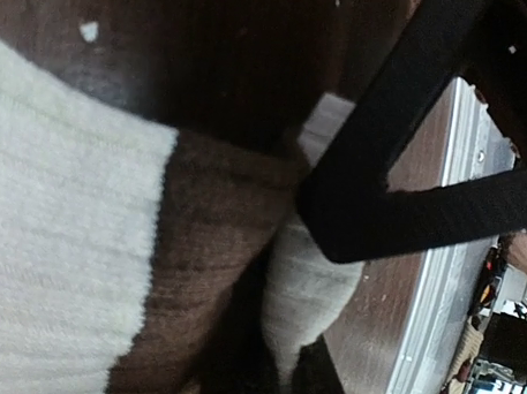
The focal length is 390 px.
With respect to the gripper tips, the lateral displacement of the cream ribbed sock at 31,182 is 3.4 cm to the left.
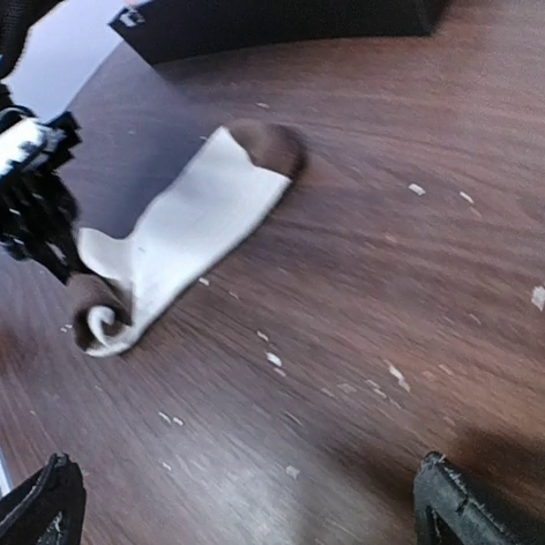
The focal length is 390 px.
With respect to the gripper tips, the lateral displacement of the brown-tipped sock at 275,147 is 1.6 cm to the right.
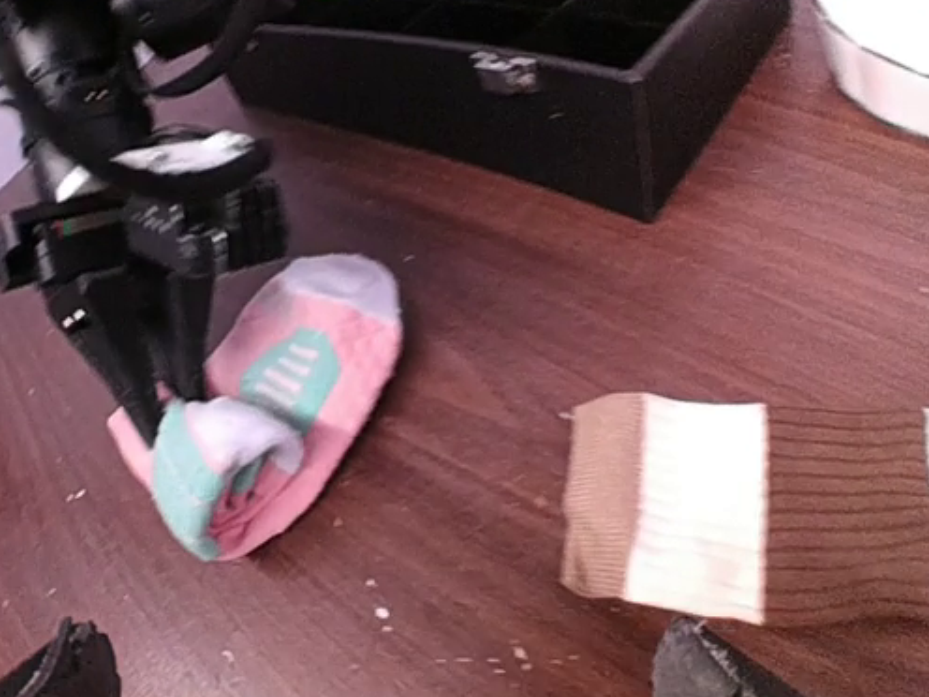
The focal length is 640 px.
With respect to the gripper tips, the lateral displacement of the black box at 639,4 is 15.8 cm to the right.
